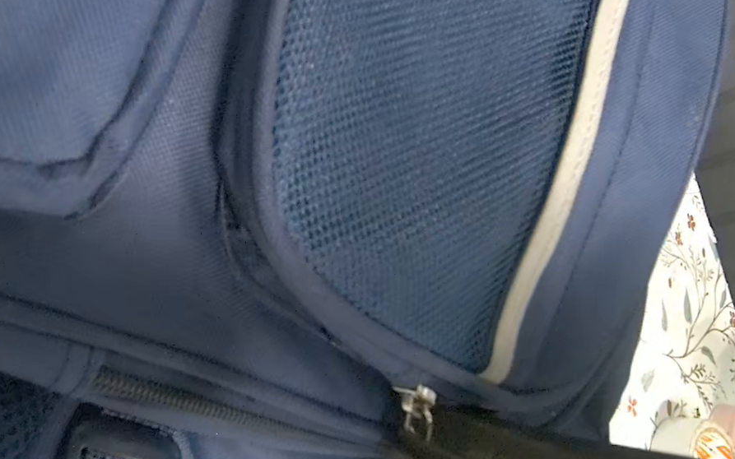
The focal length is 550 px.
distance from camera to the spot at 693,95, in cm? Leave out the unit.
20.9
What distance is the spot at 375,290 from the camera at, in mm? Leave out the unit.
136
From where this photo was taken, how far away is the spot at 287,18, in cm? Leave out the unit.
12.2
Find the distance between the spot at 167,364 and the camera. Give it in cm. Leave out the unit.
11.9
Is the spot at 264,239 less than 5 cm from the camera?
no
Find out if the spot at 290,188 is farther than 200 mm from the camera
no
